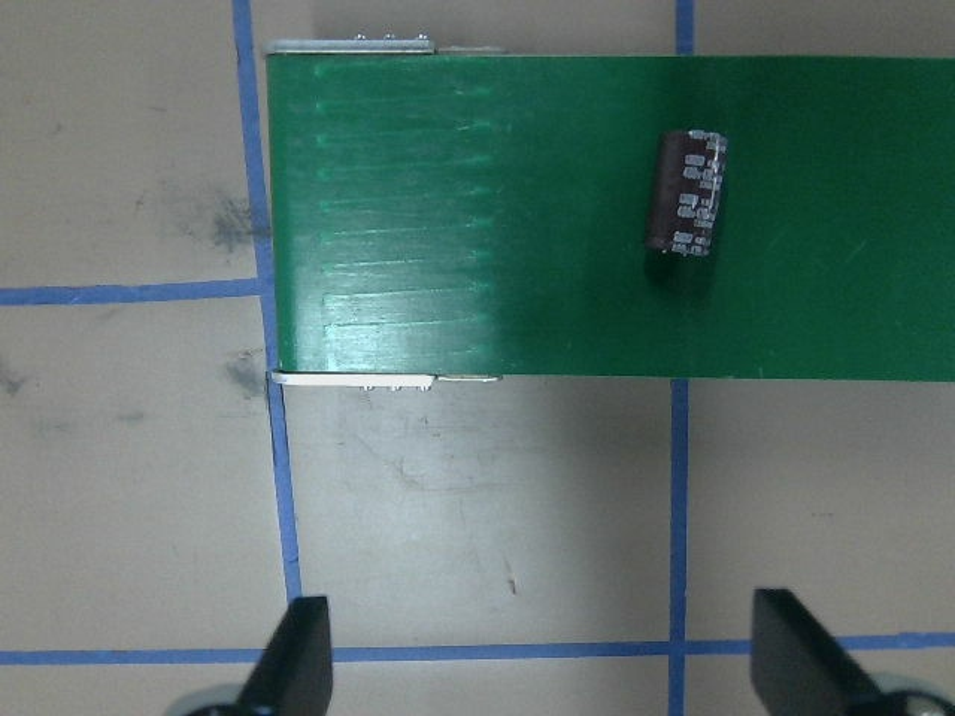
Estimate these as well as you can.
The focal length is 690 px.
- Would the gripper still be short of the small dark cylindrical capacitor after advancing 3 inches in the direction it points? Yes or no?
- yes
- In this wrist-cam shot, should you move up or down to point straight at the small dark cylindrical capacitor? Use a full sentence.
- To be aimed dead at the small dark cylindrical capacitor, I should move in my camera view up.
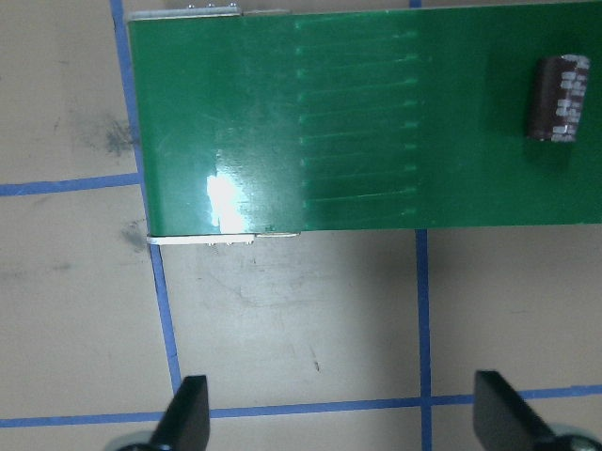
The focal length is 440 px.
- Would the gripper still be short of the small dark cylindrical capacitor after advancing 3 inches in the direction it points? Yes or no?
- yes
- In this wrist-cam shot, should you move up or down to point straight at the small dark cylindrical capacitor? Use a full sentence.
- To be aimed dead at the small dark cylindrical capacitor, I should move in my camera view up.
